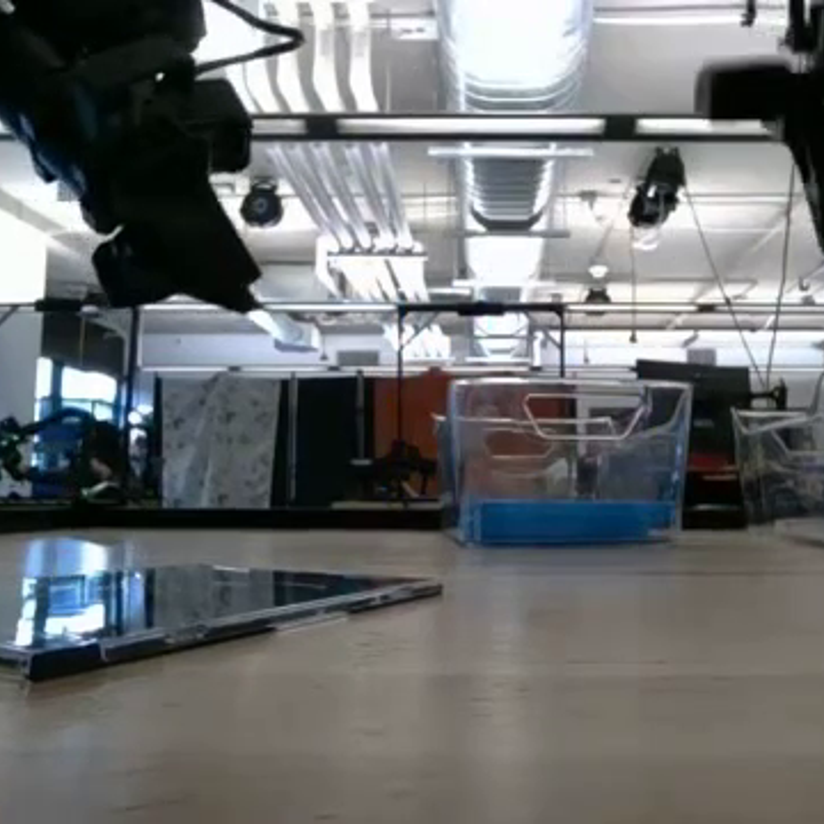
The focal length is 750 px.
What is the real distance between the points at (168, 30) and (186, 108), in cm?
7.4
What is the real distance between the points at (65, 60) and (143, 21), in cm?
5.1
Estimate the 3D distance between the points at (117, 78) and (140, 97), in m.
0.026
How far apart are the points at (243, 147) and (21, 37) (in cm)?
12.3
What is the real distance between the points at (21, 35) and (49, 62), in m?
0.023
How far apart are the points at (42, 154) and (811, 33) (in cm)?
42.4
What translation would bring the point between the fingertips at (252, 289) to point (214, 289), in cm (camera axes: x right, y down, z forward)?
-2.4, -0.1, 0.7
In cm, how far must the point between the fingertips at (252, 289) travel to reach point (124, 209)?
7.4
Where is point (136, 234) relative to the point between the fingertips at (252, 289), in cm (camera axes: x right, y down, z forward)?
-7.3, -3.5, 1.7
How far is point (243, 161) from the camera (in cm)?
47.6
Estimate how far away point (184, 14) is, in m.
0.447
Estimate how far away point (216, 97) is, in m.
0.437
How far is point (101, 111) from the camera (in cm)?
33.8
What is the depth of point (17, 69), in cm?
39.9
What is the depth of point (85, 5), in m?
0.413
